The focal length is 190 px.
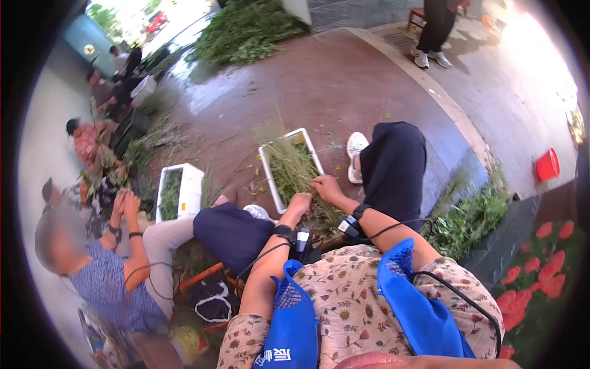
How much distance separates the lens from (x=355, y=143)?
87.8cm

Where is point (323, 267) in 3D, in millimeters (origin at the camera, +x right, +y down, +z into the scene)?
(40, 167, 345)

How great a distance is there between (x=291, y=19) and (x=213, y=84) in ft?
2.848

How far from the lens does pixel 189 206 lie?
2.799 feet

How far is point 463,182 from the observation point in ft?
2.497

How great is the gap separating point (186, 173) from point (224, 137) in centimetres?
34.8

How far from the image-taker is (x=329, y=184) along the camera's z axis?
0.542 meters

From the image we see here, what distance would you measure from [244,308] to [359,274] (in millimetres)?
236

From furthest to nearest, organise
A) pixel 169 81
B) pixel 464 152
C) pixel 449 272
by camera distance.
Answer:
pixel 169 81 → pixel 464 152 → pixel 449 272

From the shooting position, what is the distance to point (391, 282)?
21.5cm

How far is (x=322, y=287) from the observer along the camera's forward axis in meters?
0.283

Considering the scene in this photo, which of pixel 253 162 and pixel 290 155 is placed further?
pixel 253 162

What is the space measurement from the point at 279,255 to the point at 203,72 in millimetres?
1686

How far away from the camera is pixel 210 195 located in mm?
1004

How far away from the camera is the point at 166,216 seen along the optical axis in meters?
0.837

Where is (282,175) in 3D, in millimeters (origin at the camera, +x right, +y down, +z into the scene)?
(-90, -33, 805)

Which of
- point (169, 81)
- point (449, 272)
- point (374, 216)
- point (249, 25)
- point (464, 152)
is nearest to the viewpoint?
point (449, 272)

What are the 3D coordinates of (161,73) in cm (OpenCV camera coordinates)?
(-165.6, -128.7, 143.6)

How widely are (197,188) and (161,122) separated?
90.3cm

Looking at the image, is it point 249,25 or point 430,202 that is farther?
point 249,25

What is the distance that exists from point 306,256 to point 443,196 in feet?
2.617

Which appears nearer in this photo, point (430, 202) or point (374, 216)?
point (374, 216)

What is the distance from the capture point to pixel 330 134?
0.973 m
